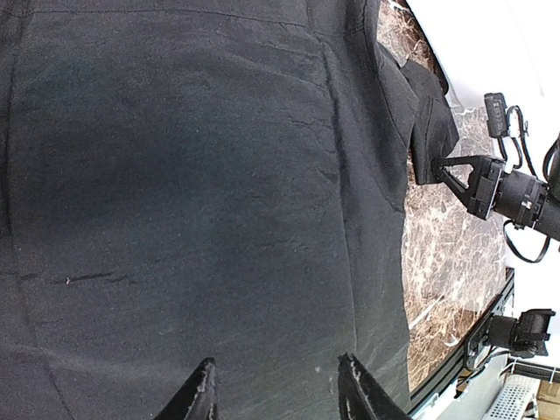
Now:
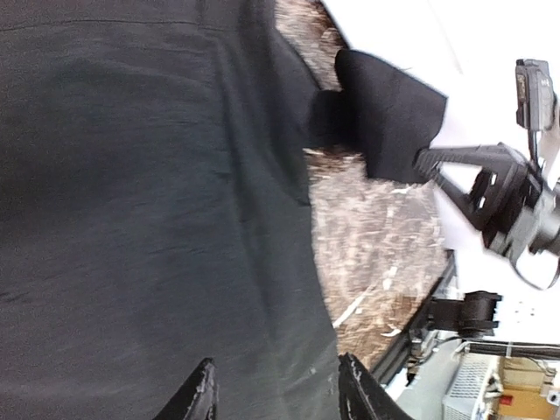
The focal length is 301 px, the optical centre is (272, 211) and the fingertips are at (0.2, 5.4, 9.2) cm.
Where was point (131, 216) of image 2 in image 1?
[247, 208]
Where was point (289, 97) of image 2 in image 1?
[394, 107]
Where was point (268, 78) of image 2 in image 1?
[372, 86]
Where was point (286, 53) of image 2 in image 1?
[388, 63]
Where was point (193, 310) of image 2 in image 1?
[293, 302]
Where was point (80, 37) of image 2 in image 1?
[201, 27]
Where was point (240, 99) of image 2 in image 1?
[347, 104]
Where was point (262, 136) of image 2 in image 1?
[365, 142]
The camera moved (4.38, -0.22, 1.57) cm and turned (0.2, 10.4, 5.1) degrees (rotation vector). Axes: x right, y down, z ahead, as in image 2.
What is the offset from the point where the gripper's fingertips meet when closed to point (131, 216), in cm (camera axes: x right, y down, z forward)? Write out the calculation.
In image 1: (247, 208)
Lens distortion: too large to triangulate
Depth: about 20.4 cm
Right of the camera: about -10.3 cm
Down from the camera: about 0.4 cm
Offset = (right, down, depth) - fingertips = (-10.3, 0.4, 20.4) - (0.2, 5.4, 9.2) = (-10.5, -5.0, 11.2) cm
Between the fingers? no
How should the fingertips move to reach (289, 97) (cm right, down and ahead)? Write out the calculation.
In image 1: (394, 107)
Lens distortion: too large to triangulate
Depth: about 27.4 cm
Right of the camera: about 1.6 cm
Down from the camera: about -10.9 cm
Offset = (right, down, depth) - fingertips = (1.6, -10.9, 27.4) - (0.2, 5.4, 9.2) = (1.4, -16.3, 18.2) cm
Between the fingers? no
